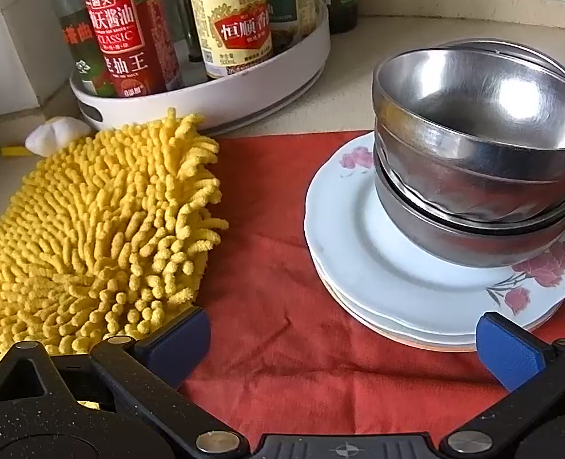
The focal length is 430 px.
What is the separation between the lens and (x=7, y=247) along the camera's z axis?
287 mm

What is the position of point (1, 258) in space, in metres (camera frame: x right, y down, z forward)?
(-0.219, 0.024, 0.280)

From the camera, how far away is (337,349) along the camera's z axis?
0.697ft

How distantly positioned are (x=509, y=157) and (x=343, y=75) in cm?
31.5

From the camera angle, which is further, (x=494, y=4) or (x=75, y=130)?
(x=494, y=4)

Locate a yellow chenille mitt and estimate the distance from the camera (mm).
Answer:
(90, 231), 277 mm

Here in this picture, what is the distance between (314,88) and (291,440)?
1.239ft

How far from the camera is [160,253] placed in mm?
253

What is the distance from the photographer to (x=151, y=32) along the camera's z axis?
0.297 metres

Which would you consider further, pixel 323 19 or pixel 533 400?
pixel 323 19

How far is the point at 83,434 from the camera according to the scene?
0.062 metres

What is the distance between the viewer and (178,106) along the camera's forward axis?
32.8 centimetres

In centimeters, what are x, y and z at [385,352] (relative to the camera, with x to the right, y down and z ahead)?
(5.1, 6.3, 20.6)

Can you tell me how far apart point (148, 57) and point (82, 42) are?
7.9 cm

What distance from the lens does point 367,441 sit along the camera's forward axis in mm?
61

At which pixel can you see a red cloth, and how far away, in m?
(301, 344), 0.218 m

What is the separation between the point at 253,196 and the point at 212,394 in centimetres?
14.2

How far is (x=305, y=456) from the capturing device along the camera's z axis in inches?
2.32
